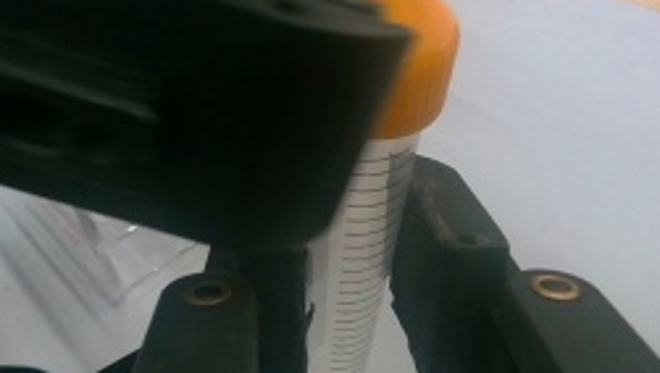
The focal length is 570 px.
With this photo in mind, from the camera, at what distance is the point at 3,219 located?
24.3cm

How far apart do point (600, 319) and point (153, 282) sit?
0.183 m

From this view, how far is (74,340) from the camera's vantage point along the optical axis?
0.658ft

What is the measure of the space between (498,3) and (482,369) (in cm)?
34.9

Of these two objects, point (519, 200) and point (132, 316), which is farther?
point (519, 200)

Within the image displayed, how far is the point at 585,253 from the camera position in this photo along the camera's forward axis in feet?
0.762

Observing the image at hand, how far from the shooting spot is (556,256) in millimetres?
230

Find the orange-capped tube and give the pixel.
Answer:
[369, 250]

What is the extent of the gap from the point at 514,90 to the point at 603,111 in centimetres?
4.6

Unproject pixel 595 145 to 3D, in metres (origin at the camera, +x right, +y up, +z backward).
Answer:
(0.128, 0.019, -0.281)

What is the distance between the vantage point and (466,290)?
0.075m

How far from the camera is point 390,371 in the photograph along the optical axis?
193mm

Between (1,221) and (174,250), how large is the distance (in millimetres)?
83

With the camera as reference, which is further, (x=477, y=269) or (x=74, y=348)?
(x=74, y=348)

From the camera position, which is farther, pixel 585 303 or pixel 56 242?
pixel 56 242

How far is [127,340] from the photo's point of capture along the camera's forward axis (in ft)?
0.659

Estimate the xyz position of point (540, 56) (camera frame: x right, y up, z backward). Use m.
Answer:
(0.121, 0.075, -0.338)

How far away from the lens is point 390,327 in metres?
0.207
